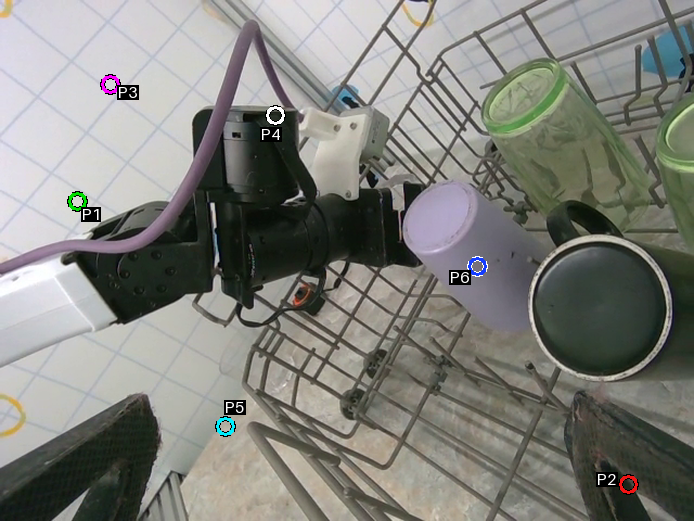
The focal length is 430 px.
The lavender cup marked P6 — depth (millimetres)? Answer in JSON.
{"result_mm": 289}
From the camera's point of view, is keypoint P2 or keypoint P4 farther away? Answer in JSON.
{"result": "keypoint P4"}
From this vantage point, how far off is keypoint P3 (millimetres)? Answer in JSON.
{"result_mm": 673}
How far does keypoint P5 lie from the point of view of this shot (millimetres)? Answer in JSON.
{"result_mm": 726}
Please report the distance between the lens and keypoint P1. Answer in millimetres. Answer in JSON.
{"result_mm": 664}
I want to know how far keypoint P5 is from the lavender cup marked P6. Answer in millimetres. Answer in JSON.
{"result_mm": 601}
